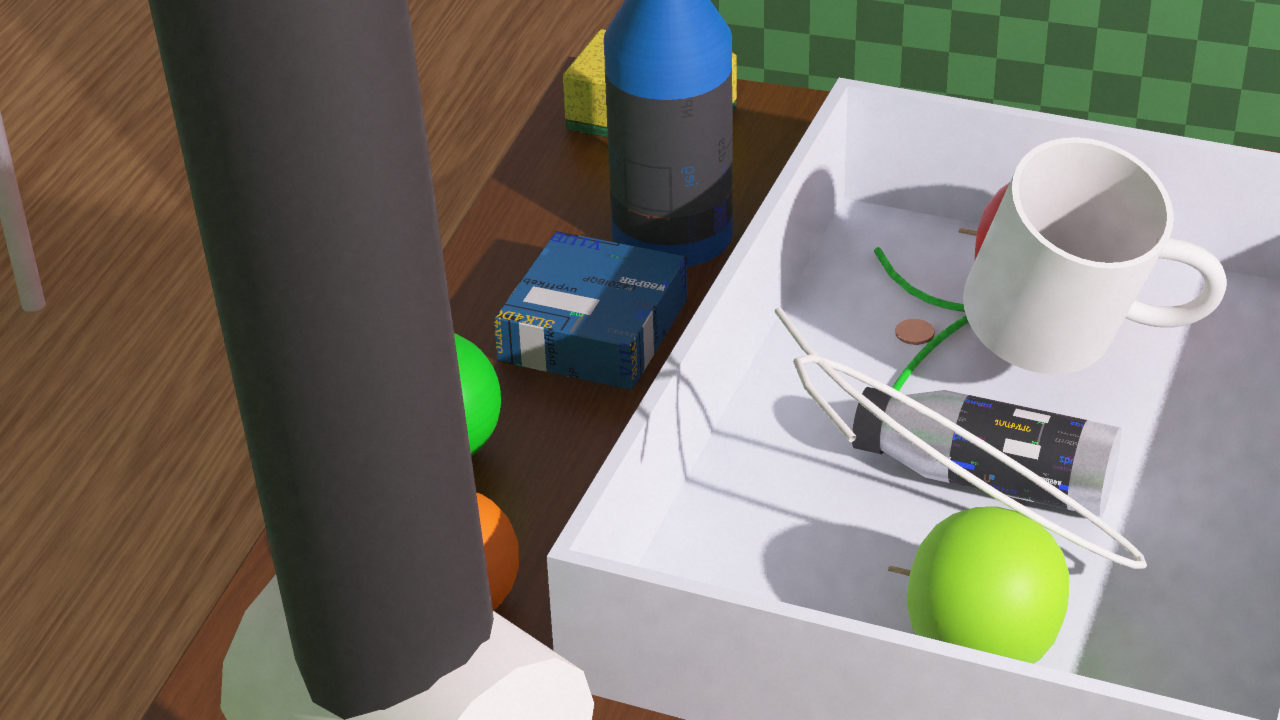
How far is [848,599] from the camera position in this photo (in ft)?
3.320

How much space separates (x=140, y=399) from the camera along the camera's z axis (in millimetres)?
2601

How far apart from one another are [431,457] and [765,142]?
654 mm

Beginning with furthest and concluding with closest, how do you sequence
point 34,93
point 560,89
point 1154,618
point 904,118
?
point 34,93 → point 560,89 → point 904,118 → point 1154,618

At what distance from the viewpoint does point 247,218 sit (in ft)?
2.054

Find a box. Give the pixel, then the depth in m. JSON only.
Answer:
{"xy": [592, 310], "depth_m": 1.144}

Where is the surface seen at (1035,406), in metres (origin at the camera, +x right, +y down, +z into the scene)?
(0.193, 0.023, 1.115)

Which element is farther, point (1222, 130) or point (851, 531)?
point (1222, 130)

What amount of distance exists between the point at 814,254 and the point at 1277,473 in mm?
278

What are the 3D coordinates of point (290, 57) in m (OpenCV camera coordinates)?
(-0.091, -0.078, 0.591)

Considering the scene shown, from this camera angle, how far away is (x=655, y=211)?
1.199 m

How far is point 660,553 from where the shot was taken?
103.9cm

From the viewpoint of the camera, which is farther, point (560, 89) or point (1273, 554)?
point (560, 89)

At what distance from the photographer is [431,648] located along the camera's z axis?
739 mm

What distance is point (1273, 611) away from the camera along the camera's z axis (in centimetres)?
99.9

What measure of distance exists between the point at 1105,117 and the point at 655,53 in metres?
0.551

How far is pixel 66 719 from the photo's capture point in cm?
221.1

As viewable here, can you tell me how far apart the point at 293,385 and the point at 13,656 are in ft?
5.662
